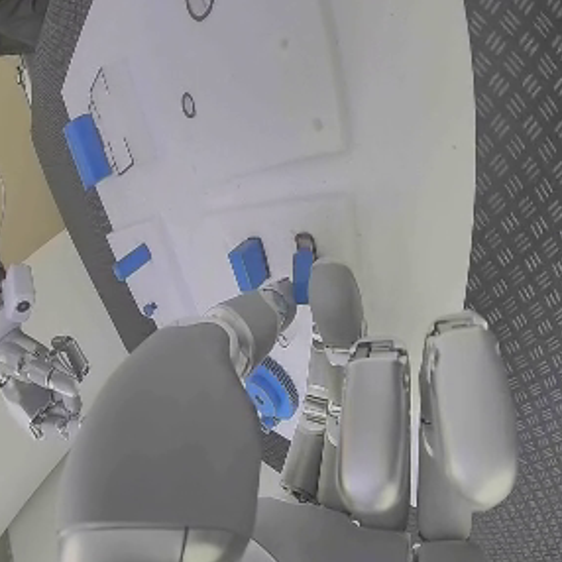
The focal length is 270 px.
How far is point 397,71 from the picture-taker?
0.084 metres

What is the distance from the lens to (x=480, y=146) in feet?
0.276

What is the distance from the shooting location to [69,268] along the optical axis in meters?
1.246

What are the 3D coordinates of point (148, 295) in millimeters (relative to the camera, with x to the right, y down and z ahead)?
(-167, 10, 314)

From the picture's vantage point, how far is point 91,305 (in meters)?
1.361

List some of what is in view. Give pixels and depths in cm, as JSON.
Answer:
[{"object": "gear", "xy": [272, 397], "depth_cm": 21.8}]

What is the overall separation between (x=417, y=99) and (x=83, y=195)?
466 millimetres

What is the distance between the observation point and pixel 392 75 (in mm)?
85

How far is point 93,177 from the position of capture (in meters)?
0.229

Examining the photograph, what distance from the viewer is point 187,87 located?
0.449ft

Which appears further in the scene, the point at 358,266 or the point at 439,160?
the point at 358,266

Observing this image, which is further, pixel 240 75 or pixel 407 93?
pixel 240 75

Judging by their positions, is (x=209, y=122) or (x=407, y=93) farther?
(x=209, y=122)

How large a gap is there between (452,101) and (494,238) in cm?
4.7

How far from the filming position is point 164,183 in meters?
0.199

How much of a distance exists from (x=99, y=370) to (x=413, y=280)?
1.821 m

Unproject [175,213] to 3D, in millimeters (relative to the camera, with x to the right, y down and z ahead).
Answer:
(-84, -47, 208)

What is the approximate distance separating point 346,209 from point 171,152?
12.8 centimetres
